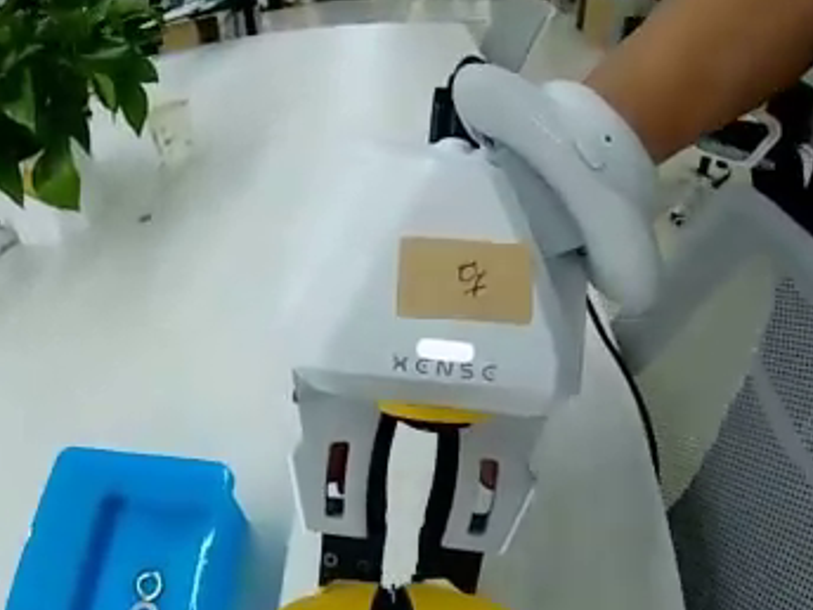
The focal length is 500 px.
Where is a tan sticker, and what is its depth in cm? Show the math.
Location: (469, 280)
Endpoints: (398, 277), (530, 283)
Size in pixels = √((530 − 398)² + (283 − 277)²) = 132 px
Real size ≈ 2.5 cm
Distance = focal length × real size ÷ size in pixels = 500 × 2.5 ÷ 132 = 9.5 cm
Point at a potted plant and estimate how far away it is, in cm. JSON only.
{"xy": [72, 39], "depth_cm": 35.3}
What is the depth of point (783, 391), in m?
0.244
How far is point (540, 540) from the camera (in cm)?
26.8
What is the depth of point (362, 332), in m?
0.093
